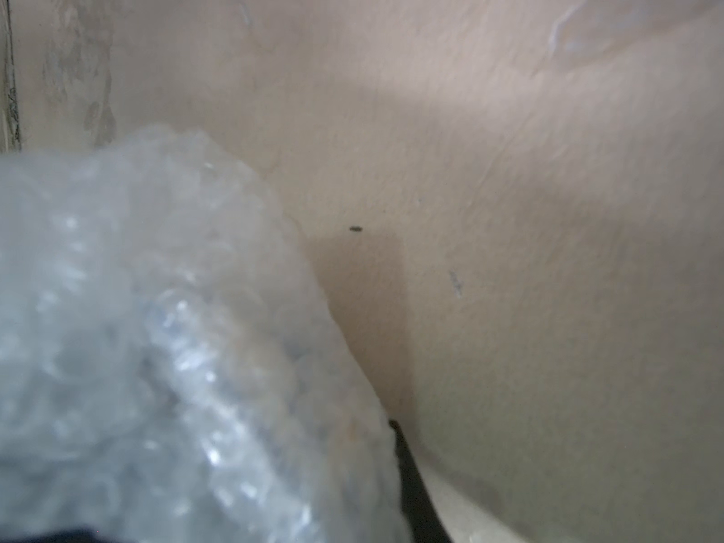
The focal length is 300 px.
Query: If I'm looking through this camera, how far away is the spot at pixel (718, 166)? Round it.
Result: Approximately 6 cm
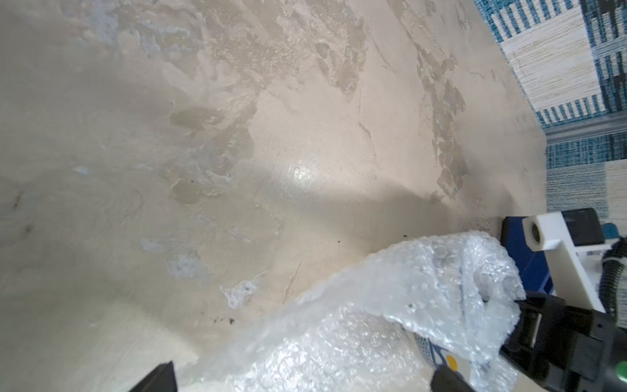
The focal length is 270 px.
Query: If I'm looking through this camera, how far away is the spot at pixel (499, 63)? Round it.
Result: Approximately 45 cm
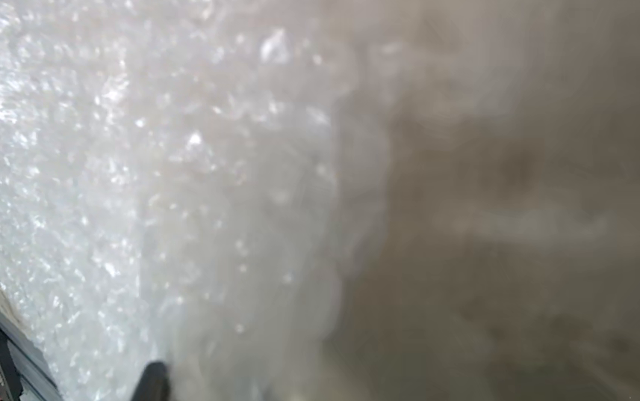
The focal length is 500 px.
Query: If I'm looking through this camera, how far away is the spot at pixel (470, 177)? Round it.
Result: Approximately 7 cm
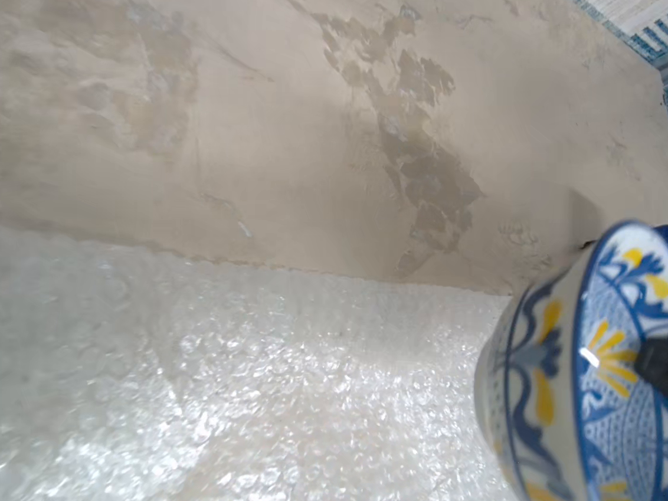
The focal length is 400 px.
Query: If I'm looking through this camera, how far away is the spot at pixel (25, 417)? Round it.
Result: Approximately 14 cm
